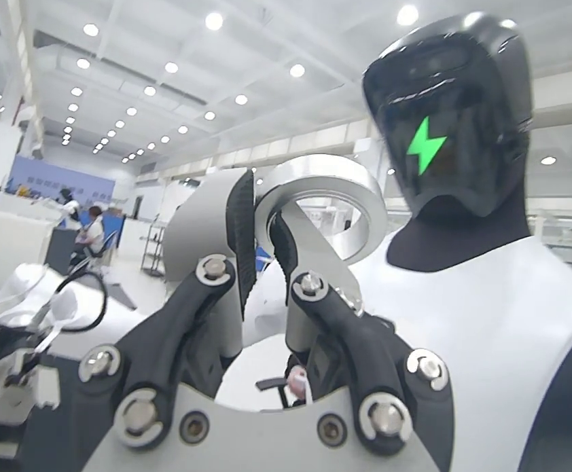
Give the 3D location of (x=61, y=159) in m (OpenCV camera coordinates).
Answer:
(-5.278, -1.757, 7.021)

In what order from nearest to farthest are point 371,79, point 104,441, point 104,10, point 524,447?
1. point 104,441
2. point 524,447
3. point 371,79
4. point 104,10

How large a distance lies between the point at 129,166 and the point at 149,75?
7.402 ft

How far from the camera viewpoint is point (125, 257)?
624.3 cm

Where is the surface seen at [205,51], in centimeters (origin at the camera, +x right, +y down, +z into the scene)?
(-160.5, -368.8, 604.5)

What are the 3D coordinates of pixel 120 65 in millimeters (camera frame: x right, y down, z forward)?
(-3775, -3877, 6725)

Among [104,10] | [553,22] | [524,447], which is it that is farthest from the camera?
[104,10]

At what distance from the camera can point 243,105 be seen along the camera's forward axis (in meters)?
7.578

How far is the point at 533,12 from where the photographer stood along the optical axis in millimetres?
4470

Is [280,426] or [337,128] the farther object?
[337,128]

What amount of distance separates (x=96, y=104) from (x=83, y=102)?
12.18 inches

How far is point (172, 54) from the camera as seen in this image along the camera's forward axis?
6.178m

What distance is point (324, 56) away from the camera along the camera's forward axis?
5853mm

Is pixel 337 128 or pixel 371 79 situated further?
pixel 337 128

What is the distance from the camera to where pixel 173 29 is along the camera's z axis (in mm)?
5591

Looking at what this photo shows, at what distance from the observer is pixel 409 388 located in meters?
0.075

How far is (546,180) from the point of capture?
739.9cm

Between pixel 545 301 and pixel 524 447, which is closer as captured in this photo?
pixel 524 447

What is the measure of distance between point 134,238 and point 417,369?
7.069 m

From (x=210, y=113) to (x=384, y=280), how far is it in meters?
8.418

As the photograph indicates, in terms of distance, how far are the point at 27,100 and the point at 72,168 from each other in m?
1.744

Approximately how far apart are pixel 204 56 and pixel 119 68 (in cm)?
229.5

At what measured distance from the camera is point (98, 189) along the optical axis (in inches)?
274.79
